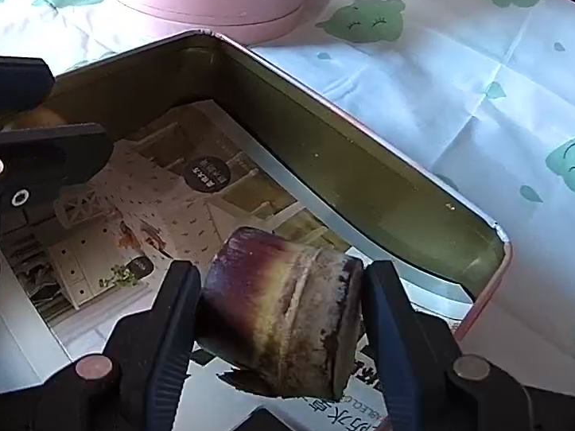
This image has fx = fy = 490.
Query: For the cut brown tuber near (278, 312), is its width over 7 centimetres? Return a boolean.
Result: False
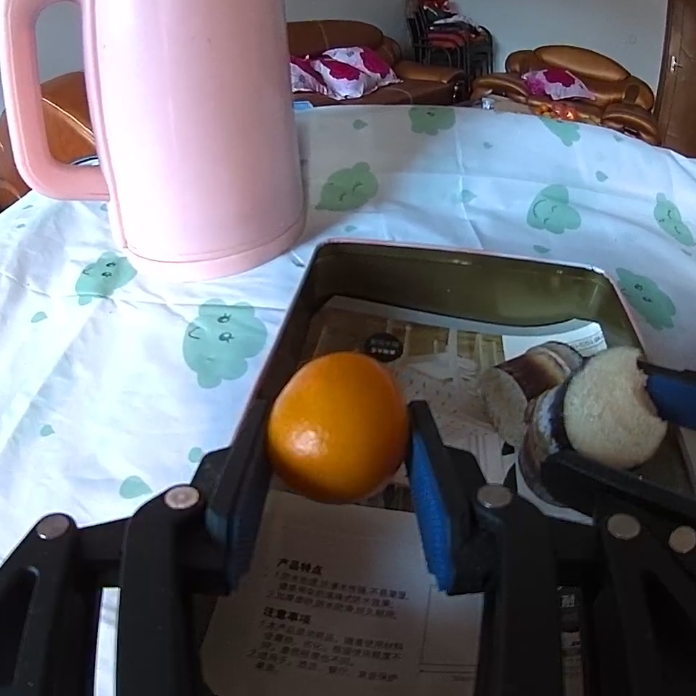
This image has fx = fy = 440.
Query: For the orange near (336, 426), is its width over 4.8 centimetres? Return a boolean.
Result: False
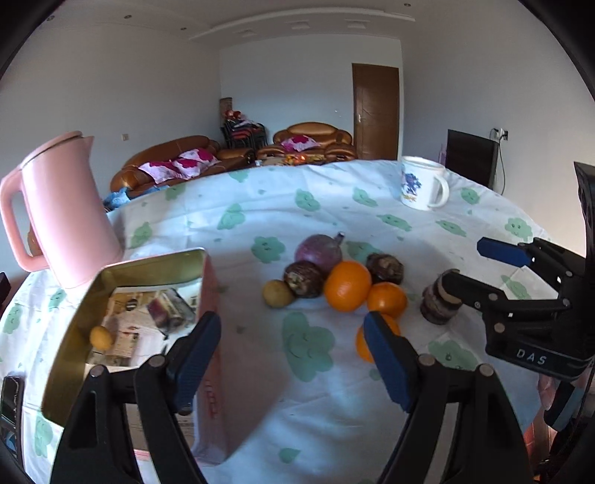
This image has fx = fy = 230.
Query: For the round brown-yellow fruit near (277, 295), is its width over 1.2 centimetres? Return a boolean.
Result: True
